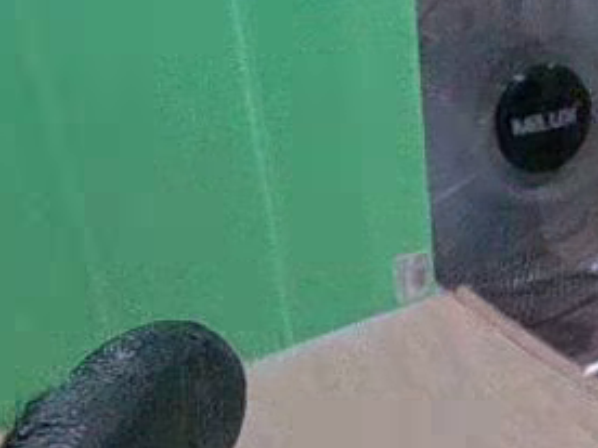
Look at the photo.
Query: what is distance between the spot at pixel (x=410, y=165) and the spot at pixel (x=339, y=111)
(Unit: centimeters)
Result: 5.1 cm
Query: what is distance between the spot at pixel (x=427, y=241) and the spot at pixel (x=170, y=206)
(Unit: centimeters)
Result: 14.0 cm
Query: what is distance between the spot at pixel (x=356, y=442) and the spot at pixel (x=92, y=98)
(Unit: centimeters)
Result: 17.2 cm
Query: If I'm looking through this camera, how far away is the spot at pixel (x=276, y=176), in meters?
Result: 0.412 m
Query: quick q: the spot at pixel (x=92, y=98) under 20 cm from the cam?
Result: no
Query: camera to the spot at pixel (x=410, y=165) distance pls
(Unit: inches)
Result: 17.4 in
